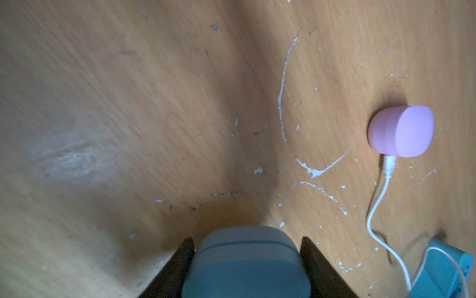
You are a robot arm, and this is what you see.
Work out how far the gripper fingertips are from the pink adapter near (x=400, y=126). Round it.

6 inches

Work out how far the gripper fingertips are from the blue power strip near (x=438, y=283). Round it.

12 inches

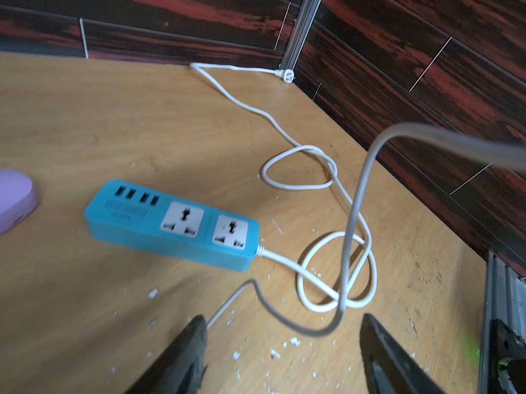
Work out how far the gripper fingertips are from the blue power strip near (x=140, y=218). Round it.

7 inches

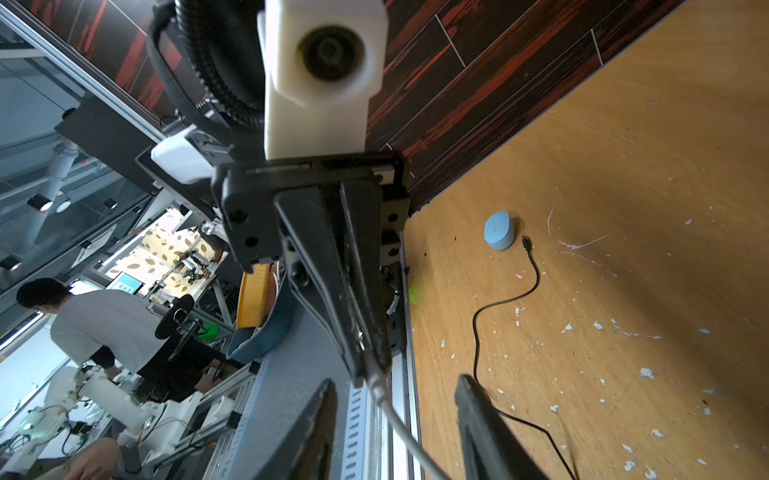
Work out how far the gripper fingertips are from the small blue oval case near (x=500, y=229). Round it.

14 inches

